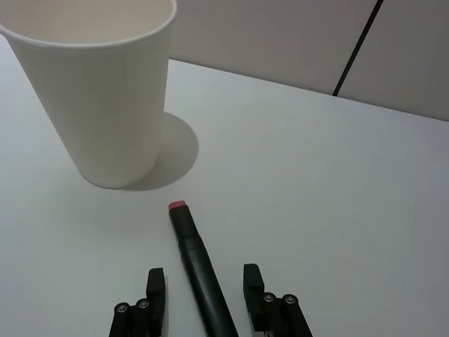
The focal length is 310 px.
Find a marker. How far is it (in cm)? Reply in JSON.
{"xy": [213, 311], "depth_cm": 16.1}
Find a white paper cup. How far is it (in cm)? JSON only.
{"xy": [93, 56], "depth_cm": 13.3}
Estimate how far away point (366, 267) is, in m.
0.198
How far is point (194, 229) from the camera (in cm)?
19.6
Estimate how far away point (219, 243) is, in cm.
20.5
